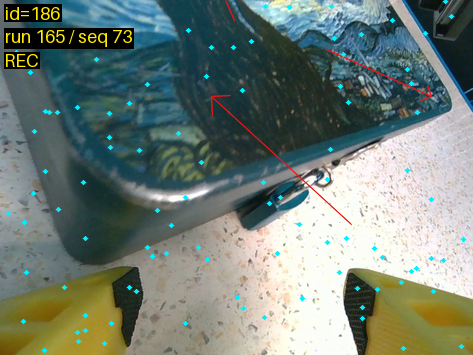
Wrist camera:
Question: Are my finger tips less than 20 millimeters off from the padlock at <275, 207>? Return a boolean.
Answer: false

